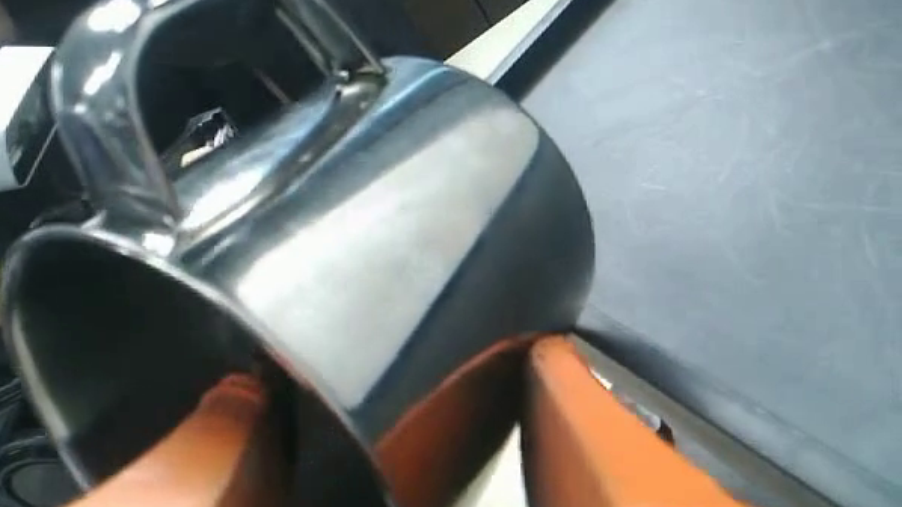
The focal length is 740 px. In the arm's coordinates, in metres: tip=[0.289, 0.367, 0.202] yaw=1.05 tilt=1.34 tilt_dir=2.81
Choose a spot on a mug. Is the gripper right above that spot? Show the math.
Mug: at (391, 219)
Spot straight below the gripper: (414, 400)
Offset right in the image: about 0.018 m (measured in the arm's xy plane; from this camera angle, the point appears left of the landing spot)
Offset up in the image: about 0.003 m
Image right, in the arm's axes = (cos(yaw), sin(yaw)) = (cos(1.05), sin(1.05)) = (0.498, 0.867)
Image up, in the arm's axes = (-sin(yaw), cos(yaw)) = (-0.867, 0.498)
Move = offset right * image right + offset up * image up = 0.018 * (0.498, 0.867) + 0.003 * (-0.867, 0.498) = (0.006, 0.017) m
New position = tip + move = (0.289, 0.367) + (0.006, 0.017) = (0.295, 0.384) m
Length of the move = sqrt(0.006^2 + 0.017^2) = 0.018 m
Lined up (within 0.02 m)? 0.018 < 0.02, so yes
